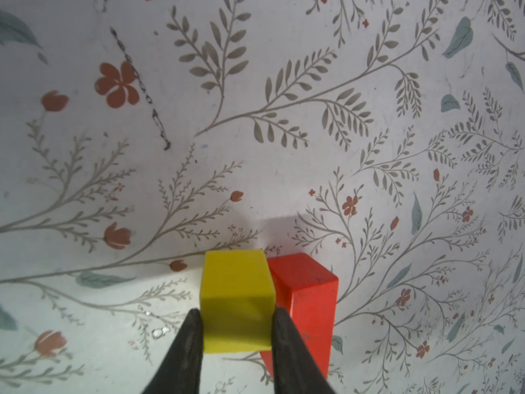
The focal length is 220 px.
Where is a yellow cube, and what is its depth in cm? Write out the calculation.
Position in the image: (237, 297)
Endpoints: (200, 302), (274, 300)
Apparent size = sqrt((274 - 200)^2 + (302 - 300)^2) = 74 px
True size: about 2.9 cm
Depth = focal length * true size / apparent size = 220 * 2.9 / 74 = 8.6 cm
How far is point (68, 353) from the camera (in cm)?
10.3
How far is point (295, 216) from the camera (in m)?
0.132
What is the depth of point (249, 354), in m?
0.140
